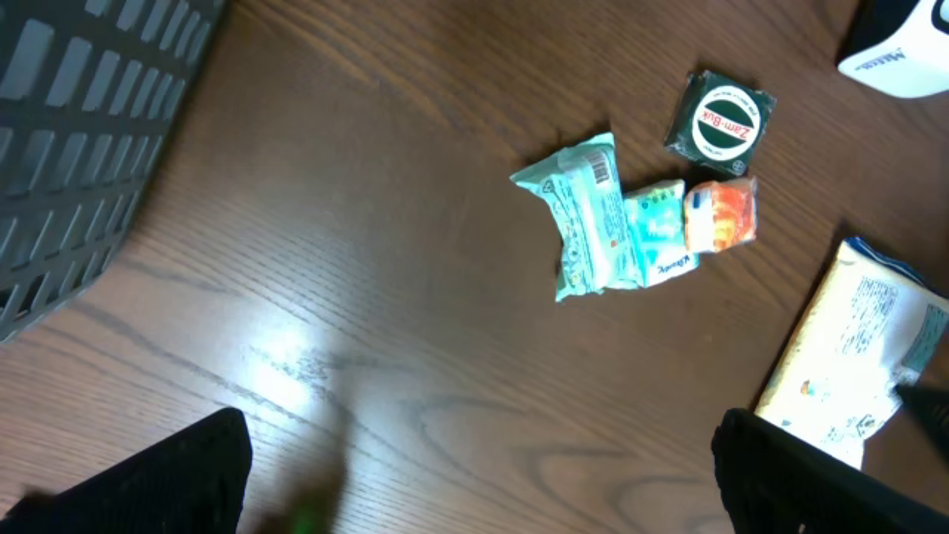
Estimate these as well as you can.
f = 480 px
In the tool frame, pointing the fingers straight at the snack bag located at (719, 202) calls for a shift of 17.8cm right and 4.0cm down.
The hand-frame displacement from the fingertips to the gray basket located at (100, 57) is 15.9cm left, 6.4cm up and 14.8cm forward.
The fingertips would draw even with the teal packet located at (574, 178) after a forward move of 27.0cm.
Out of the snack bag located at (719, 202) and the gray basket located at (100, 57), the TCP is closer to the gray basket.
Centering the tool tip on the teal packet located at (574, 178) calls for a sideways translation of 7.0cm right.
